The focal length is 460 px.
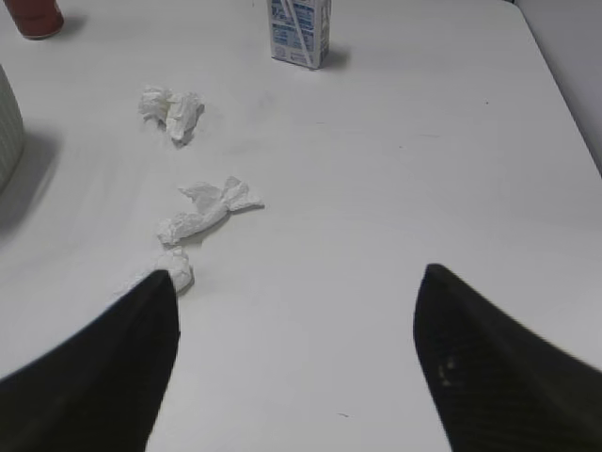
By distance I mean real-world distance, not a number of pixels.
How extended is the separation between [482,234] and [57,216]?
38.2cm

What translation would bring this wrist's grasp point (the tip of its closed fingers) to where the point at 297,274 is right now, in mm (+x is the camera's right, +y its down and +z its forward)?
(-3, 29, 263)

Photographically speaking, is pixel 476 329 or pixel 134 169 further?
pixel 134 169

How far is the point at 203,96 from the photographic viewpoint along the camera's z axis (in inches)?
20.83

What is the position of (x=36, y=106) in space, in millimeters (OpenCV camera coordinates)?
(-298, -114, 519)

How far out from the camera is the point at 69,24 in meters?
0.624

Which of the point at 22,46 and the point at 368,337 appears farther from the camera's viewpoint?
the point at 22,46

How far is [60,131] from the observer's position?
1.621ft

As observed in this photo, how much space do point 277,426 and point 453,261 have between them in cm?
19.3

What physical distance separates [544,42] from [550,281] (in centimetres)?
36.5

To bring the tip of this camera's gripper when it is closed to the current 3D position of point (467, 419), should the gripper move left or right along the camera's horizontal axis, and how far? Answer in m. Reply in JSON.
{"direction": "right", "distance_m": 0.034}

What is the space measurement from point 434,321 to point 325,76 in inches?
18.91

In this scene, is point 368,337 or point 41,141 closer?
point 368,337

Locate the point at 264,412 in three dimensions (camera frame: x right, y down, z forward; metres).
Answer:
(-0.026, 0.139, 0.317)

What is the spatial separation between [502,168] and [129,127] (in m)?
0.388

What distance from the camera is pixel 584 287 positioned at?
14.77 inches

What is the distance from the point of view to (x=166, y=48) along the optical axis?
1.930 feet

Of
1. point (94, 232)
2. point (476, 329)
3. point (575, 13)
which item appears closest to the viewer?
point (476, 329)

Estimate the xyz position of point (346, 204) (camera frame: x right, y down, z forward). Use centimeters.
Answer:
(4.1, -0.4, 43.0)

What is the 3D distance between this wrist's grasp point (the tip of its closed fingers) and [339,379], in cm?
23.2

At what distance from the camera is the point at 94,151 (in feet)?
1.561

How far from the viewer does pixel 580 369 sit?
74mm

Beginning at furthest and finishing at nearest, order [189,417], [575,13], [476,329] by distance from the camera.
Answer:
[575,13], [189,417], [476,329]

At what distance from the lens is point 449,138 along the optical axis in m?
0.484

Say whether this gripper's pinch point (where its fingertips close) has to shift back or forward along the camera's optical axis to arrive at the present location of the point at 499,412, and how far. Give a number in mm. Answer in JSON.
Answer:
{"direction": "back", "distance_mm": 44}

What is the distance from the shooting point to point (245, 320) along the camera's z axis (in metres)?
0.359

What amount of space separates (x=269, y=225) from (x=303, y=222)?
3.1 centimetres
